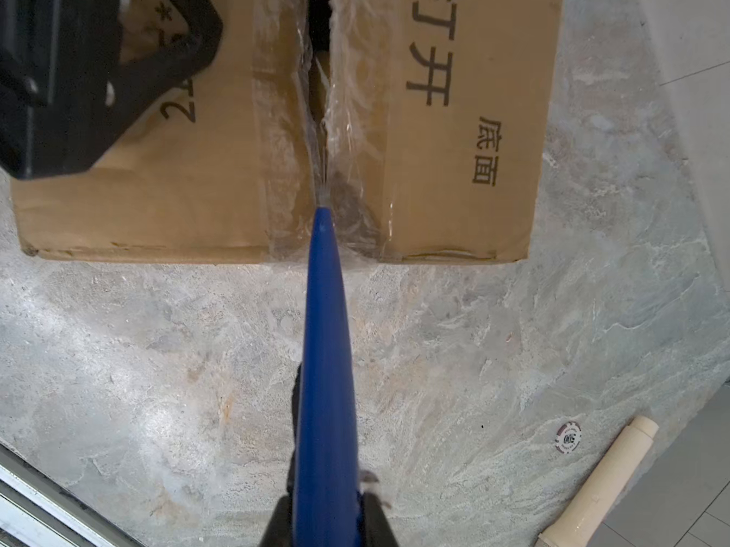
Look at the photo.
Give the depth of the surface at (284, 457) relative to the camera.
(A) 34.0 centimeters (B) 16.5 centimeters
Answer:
A
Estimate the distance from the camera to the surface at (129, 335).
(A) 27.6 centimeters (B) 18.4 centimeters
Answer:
A
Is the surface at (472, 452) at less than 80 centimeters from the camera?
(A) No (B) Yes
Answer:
B
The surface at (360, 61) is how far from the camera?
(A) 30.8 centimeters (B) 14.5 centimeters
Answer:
B
